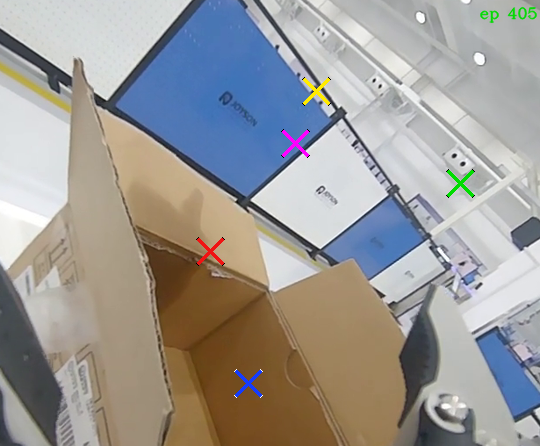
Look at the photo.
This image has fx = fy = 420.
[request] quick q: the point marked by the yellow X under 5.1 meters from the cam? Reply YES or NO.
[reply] YES
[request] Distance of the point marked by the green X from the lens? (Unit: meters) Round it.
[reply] 6.5 meters, roughly.
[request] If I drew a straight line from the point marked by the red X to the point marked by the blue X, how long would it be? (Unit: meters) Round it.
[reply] Around 0.2 meters, point to point.
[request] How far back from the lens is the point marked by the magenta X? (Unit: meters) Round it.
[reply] About 3.4 meters.
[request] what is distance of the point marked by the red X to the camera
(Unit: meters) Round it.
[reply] Maybe 0.5 meters.
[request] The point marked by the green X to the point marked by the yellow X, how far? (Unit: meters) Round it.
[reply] It comes to 4.1 meters.
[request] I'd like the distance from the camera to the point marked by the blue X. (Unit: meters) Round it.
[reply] Its depth is about 0.5 meters.
